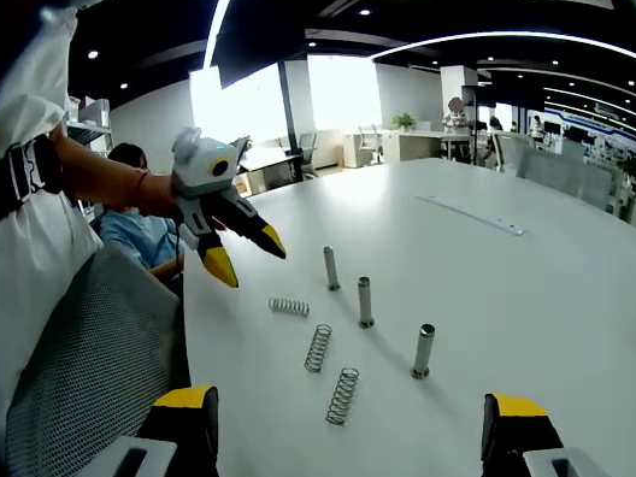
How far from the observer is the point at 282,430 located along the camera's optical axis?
161 millimetres

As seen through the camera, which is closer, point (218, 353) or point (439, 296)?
point (218, 353)

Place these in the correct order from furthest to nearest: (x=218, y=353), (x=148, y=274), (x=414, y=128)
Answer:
(x=414, y=128), (x=148, y=274), (x=218, y=353)

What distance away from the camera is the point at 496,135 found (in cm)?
149.3

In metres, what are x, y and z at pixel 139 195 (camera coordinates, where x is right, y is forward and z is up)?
(-0.241, 0.280, 0.066)

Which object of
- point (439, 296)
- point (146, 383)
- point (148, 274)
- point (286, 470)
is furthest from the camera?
point (148, 274)

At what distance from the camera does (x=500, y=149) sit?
153.8 cm

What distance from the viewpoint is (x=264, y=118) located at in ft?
13.391

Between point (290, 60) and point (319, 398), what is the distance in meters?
5.231

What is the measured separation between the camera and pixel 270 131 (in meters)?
4.188

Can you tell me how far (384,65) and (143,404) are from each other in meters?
6.159

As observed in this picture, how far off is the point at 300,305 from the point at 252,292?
3.32 inches

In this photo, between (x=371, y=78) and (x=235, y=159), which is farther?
(x=371, y=78)

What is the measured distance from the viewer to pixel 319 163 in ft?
16.143

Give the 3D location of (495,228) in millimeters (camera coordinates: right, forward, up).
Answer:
(349, 420, 32)

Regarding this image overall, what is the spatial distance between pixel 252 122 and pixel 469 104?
3568mm

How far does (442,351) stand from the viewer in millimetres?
205

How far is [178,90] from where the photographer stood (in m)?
3.364

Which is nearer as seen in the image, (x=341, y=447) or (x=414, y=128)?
(x=341, y=447)

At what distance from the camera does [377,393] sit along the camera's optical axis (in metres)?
0.181

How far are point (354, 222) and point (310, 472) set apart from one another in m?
0.444

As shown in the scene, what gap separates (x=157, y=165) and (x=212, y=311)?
4.438 m

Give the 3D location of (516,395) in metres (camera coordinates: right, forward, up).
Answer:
(0.169, 0.137, -0.130)
